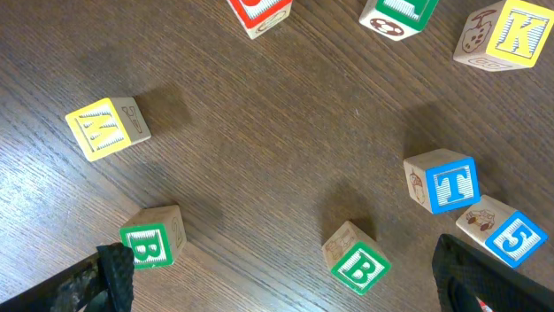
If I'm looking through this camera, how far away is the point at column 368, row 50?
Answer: 190 millimetres.
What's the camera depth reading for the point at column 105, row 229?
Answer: 213 millimetres.
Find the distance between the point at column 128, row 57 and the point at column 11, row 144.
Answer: 106 millimetres.
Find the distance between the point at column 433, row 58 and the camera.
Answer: 192 millimetres.
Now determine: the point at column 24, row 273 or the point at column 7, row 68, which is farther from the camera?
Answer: The point at column 24, row 273.
